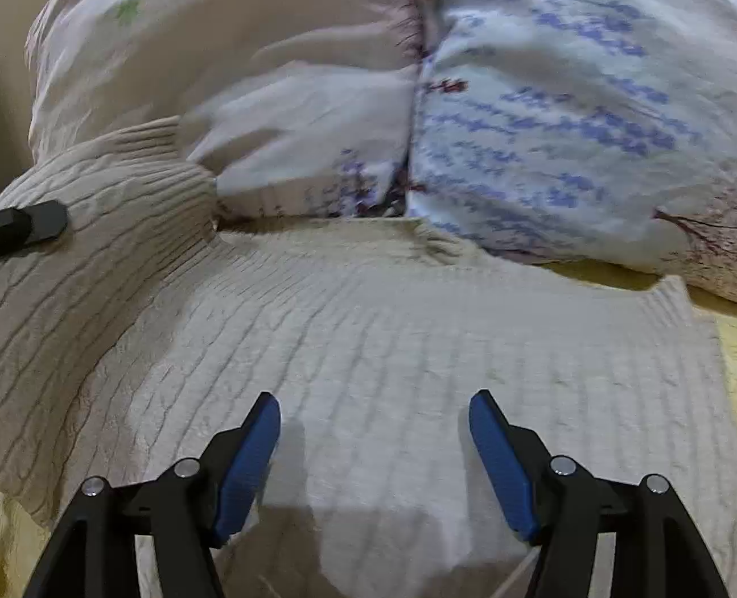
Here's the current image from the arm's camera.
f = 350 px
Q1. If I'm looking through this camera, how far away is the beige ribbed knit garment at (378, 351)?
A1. 14.9 centimeters.

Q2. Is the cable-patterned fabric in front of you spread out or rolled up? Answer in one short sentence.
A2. It is spread out, with its left side lifted up.

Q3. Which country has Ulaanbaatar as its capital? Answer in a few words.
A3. Mongolia

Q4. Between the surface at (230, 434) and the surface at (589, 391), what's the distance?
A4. 13.6 centimeters.

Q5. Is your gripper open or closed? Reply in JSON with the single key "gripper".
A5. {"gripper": "open"}

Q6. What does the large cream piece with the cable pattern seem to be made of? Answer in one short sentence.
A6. It seems to be made of knitted yarn.

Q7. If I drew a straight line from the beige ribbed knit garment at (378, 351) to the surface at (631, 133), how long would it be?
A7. 17.3 centimeters.

